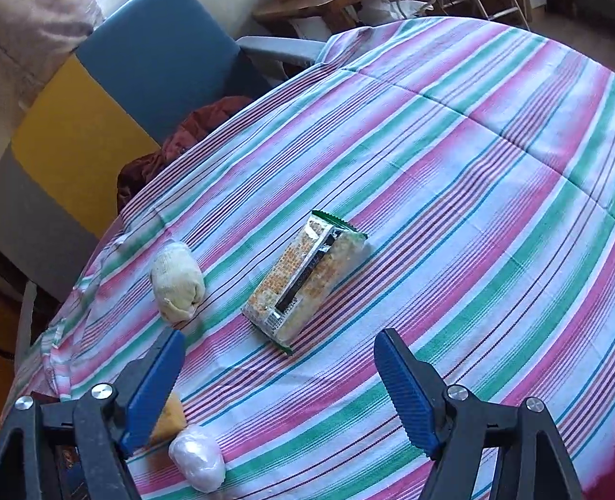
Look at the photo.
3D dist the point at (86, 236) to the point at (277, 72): 90.7 cm
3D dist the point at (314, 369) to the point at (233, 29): 119.9 cm
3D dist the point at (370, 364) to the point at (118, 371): 28.7 cm
